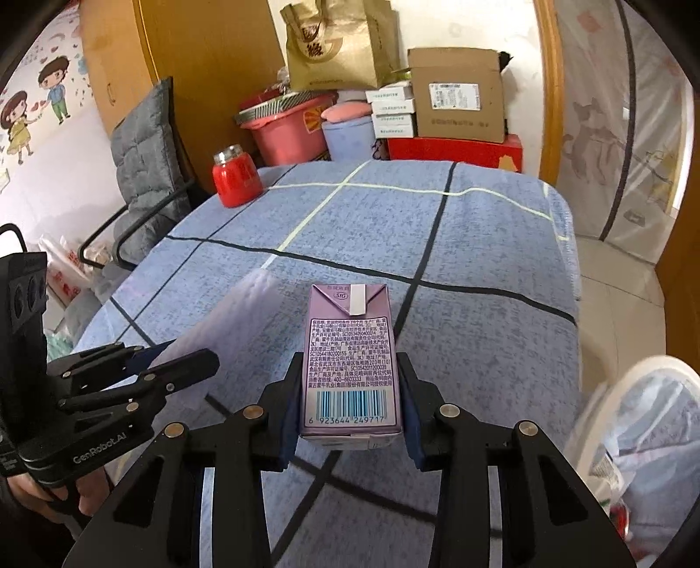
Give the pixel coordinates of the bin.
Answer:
(647, 437)

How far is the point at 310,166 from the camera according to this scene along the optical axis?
48.1 centimetres

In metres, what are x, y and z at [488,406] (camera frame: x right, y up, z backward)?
(0.084, -0.068, -0.136)

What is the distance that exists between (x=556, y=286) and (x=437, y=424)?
19.7cm

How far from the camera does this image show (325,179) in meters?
0.418

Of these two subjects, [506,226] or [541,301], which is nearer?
[541,301]

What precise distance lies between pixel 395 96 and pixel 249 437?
775 mm

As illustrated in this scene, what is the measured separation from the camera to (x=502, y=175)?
32.6 centimetres

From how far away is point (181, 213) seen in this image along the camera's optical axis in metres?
0.537

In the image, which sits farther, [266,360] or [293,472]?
[266,360]

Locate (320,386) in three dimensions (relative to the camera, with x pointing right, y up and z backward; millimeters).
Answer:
(-10, -34, -95)

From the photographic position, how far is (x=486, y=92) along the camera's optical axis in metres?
0.465

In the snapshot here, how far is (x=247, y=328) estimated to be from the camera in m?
0.164

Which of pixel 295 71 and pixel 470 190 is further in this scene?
pixel 295 71

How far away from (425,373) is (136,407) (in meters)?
0.165

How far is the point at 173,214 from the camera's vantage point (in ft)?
1.731

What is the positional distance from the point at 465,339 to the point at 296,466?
137 millimetres

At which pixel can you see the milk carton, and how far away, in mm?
(350, 363), 100 mm

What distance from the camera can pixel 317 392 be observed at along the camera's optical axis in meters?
0.093
